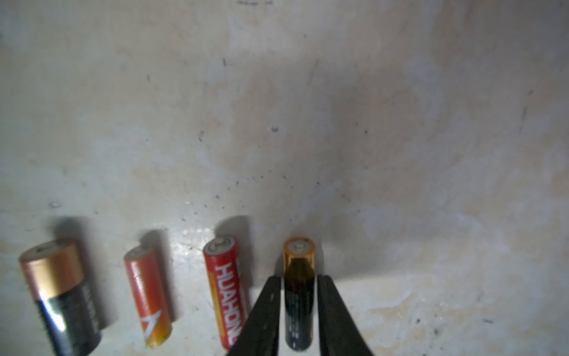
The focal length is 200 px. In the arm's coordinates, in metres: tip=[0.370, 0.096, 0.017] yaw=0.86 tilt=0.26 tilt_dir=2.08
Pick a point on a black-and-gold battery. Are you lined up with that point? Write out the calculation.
Black-and-gold battery: pixel (298, 296)
Where the gripper would land: (299, 290)
Error right in the picture ≈ -0.002 m
Error up in the picture ≈ 0.005 m, ignoring height (the point only appears below the landing spot because of the viewpoint)
Picture right, in the arm's axes = (cos(yaw), sin(yaw)) = (cos(0.86), sin(0.86)) = (0.652, 0.758)
Picture up, in the arm's axes = (-sin(yaw), cos(yaw)) = (-0.758, 0.652)
Move = error right × picture right + error up × picture up = -0.002 × (0.652, 0.758) + 0.005 × (-0.758, 0.652) = (-0.005, 0.002) m
Target = tip + move = (0.370, 0.096) + (-0.005, 0.002) = (0.365, 0.098) m
Distance to move = √((-0.005)² + 0.002²) = 0.005 m
Lined up (within 0.02 m)? 0.005 < 0.02, so yes
